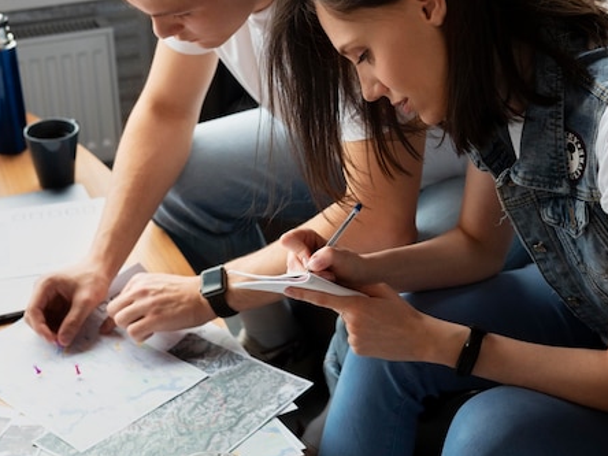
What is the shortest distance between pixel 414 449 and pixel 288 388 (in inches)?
12.7

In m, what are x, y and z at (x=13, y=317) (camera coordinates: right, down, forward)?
(-0.38, 0.12, 1.45)

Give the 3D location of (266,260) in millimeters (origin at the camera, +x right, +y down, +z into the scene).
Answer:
(-53, 46, 1532)

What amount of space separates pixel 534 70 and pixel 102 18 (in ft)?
5.66

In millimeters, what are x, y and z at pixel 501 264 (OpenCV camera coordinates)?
(274, 51, 1502)

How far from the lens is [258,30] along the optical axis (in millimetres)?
1714

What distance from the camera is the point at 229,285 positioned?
1.46m

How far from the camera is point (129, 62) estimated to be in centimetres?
286

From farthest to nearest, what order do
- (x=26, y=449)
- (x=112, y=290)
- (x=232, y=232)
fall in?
(x=232, y=232), (x=112, y=290), (x=26, y=449)

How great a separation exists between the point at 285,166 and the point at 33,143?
1.48 feet

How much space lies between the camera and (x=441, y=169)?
1.85 metres

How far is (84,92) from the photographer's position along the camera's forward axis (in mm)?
2734

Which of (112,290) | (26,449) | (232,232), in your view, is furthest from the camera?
(232,232)

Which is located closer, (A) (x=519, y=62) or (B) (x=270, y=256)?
(A) (x=519, y=62)

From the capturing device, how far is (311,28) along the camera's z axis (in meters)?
1.32

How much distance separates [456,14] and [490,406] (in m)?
0.45

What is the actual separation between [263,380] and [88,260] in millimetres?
355

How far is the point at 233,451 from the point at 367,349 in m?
0.21

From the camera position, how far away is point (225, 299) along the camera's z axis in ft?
4.77

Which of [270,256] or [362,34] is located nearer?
[362,34]

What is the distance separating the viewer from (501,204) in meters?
1.39

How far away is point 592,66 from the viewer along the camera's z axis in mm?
1219

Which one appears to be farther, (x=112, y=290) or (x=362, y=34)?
(x=112, y=290)
